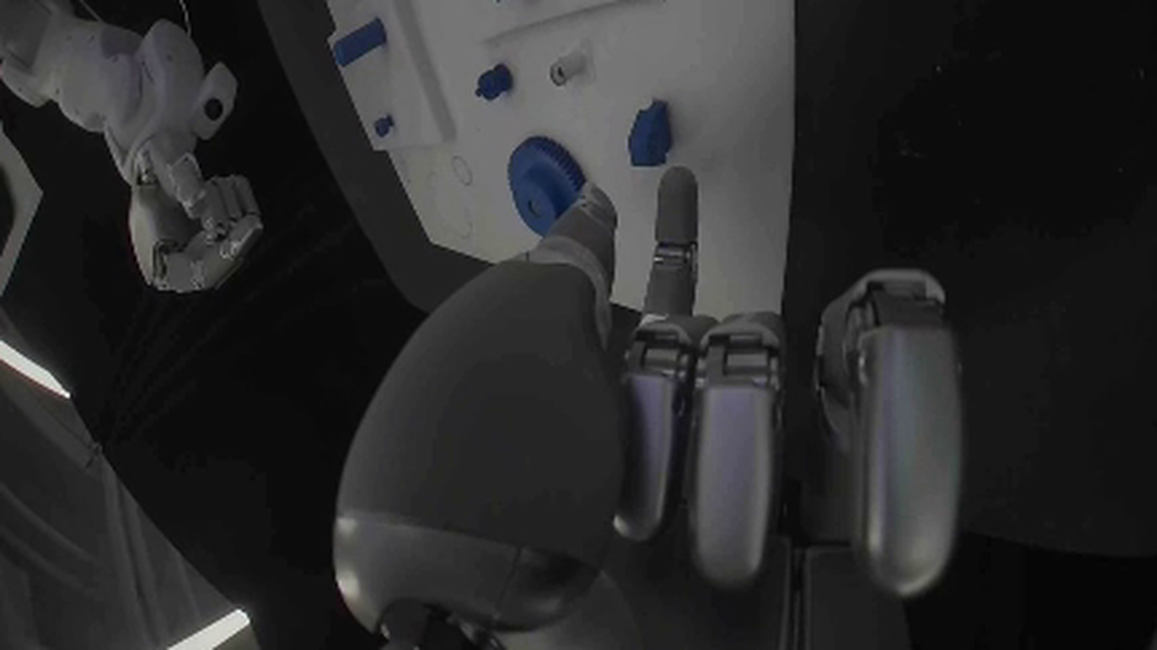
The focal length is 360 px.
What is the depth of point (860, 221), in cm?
14.1
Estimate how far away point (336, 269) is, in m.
1.158
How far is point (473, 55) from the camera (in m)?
0.204
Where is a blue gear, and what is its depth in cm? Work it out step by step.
Location: (546, 178)
Edges: (516, 205), (567, 154)
Size in pixels = √((567 - 516)² + (205 - 154)²) = 72 px
True size ≈ 4.4 cm
Distance from the camera = focal length × true size / size in pixels = 360 × 4.4 / 72 = 22.0 cm
